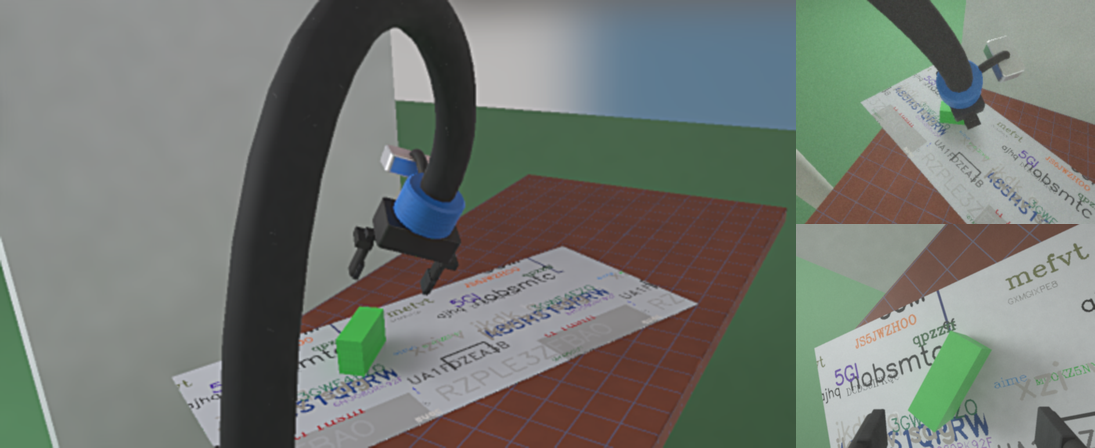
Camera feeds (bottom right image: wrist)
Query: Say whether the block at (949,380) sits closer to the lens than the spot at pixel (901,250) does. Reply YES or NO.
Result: YES
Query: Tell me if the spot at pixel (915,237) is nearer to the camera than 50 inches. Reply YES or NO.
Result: YES
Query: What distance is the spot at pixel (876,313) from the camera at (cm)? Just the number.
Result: 29
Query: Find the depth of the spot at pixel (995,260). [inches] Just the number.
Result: 9
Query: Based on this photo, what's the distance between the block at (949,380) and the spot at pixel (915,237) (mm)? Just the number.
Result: 669
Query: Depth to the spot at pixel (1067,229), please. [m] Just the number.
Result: 0.21
